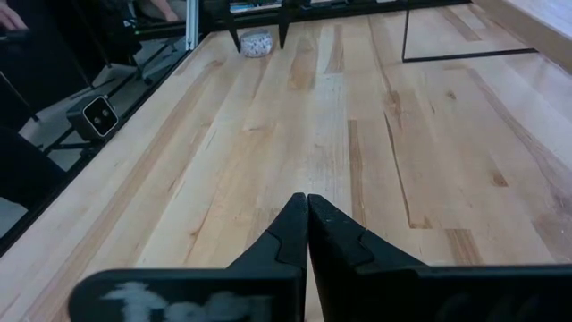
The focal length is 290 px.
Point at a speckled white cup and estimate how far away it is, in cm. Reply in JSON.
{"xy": [256, 38], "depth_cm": 53.1}
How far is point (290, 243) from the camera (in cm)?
6.8
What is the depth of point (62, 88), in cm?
264.8
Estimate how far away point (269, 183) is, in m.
0.29
